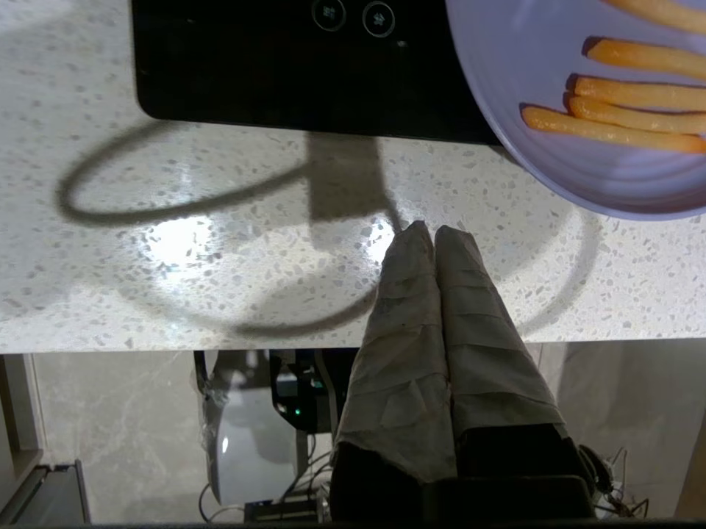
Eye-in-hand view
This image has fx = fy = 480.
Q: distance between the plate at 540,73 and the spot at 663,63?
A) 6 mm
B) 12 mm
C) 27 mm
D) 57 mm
D) 57 mm
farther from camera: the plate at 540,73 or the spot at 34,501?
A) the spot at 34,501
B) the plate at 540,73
A) the spot at 34,501
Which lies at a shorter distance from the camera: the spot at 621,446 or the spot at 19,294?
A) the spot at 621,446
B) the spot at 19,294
B) the spot at 19,294
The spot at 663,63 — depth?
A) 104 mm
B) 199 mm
B) 199 mm
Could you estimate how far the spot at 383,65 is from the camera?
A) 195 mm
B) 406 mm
A) 195 mm
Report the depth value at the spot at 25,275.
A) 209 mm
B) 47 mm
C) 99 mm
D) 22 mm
A) 209 mm
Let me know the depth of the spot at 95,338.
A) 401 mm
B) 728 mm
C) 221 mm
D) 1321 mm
C) 221 mm
